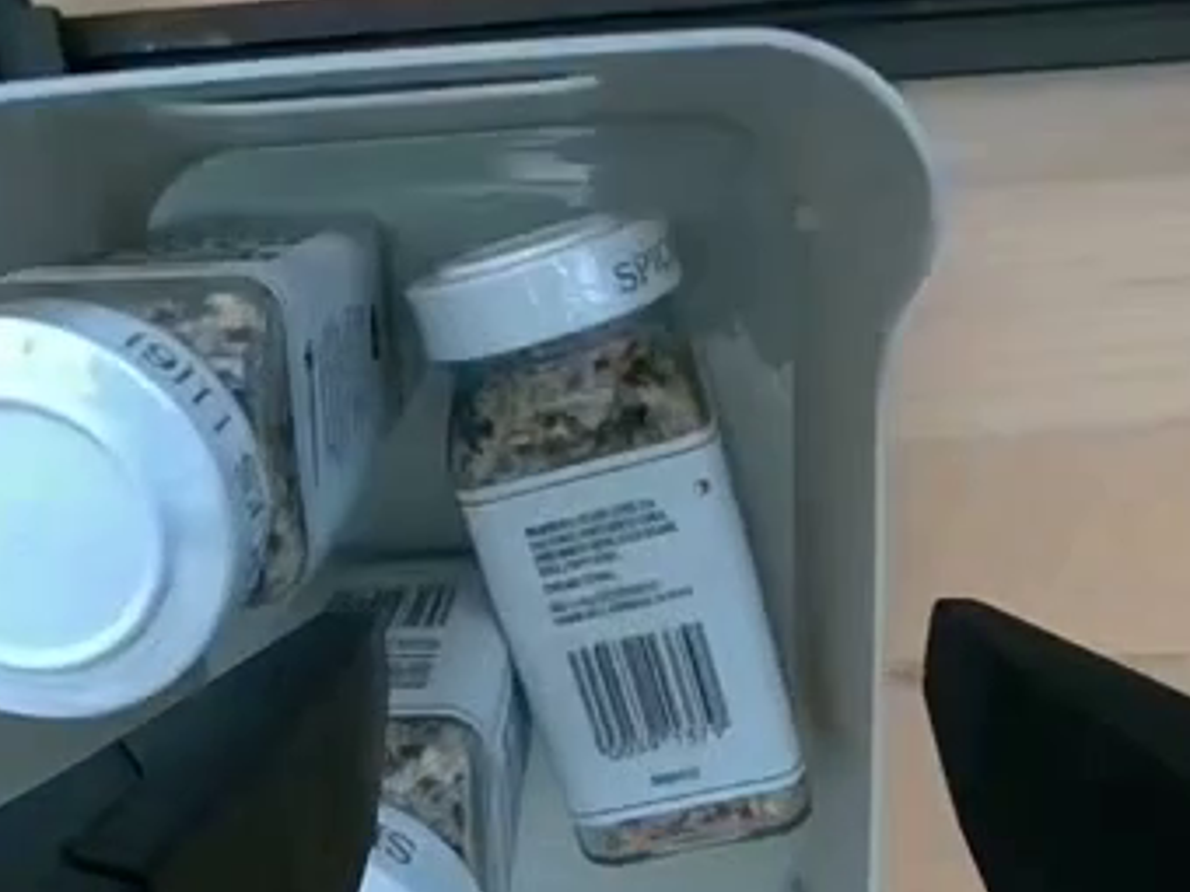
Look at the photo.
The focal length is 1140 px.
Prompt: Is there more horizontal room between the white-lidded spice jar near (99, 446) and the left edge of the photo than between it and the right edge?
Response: no

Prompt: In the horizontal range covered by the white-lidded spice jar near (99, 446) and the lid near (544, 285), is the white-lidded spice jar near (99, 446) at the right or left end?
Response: left

